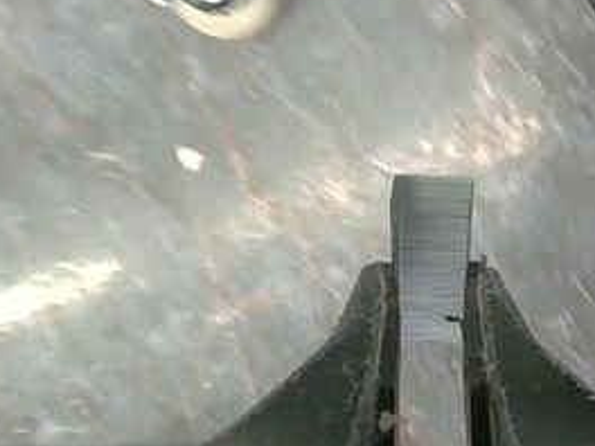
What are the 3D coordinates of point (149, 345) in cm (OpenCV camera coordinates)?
(-5.1, 4.3, 32.8)

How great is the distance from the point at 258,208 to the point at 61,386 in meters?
0.112

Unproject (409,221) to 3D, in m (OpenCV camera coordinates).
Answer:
(0.018, 0.000, 0.141)

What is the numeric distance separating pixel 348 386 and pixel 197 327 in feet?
0.740

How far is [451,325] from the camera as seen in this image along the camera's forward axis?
6.02 inches

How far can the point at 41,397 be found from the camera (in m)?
0.354

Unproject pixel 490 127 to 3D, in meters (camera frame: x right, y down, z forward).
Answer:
(0.057, -0.028, 0.257)

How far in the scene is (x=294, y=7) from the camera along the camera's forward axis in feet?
0.879

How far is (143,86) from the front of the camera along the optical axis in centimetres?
29.6

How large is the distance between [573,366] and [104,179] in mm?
168

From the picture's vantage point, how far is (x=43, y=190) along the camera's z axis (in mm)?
323

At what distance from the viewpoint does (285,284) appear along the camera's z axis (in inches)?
11.80

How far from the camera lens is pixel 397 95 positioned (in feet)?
0.867

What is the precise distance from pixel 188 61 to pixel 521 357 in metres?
0.206

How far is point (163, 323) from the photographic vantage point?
0.323 metres

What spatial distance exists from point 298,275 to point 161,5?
0.097 meters

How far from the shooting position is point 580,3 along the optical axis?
236 millimetres
